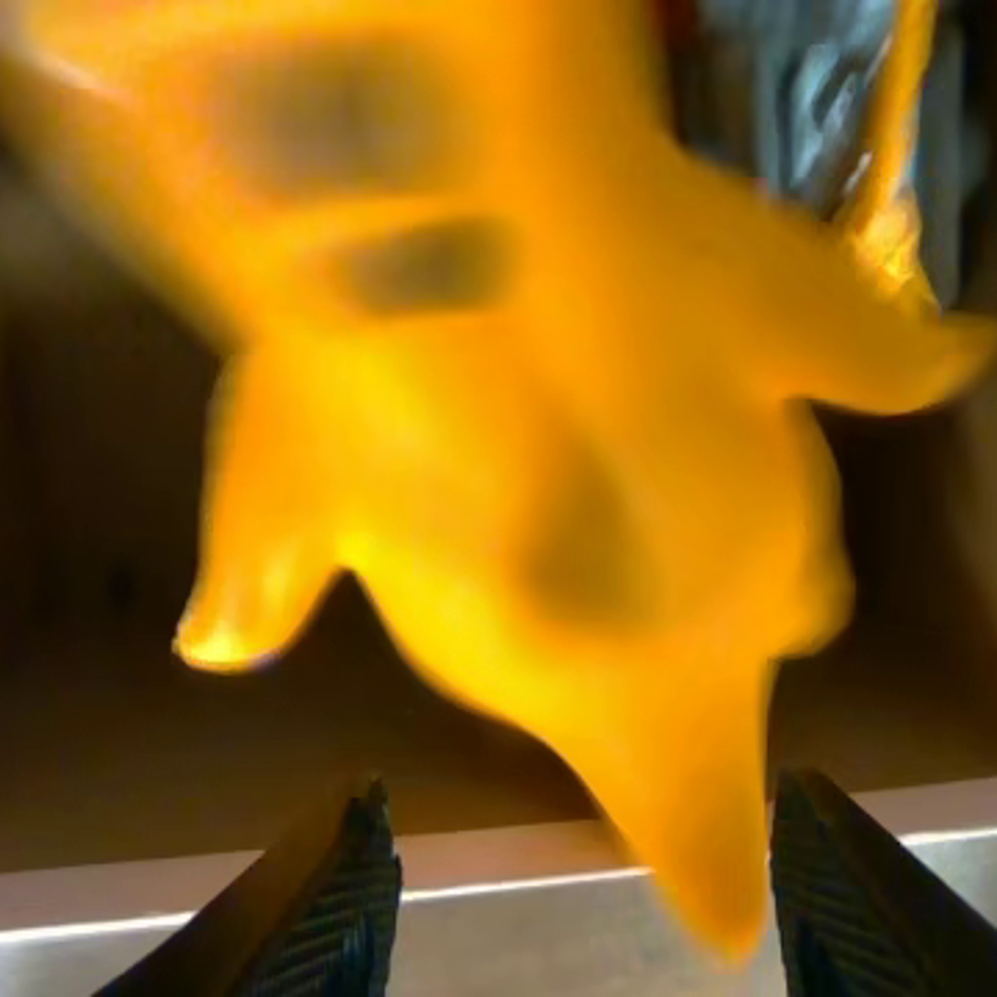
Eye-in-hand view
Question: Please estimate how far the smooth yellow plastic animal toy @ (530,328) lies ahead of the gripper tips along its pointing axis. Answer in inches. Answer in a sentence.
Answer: In the pointing direction, the distance still to close between the jaws and the smooth yellow plastic animal toy @ (530,328) is 1.9 in.

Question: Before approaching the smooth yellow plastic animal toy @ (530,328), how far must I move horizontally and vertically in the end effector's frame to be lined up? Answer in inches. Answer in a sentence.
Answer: To line the gripper up with the smooth yellow plastic animal toy @ (530,328) in its own frame, it should move 0.3 in to the left and 1.6 in up.

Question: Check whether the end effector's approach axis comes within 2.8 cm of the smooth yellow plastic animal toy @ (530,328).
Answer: Nope.

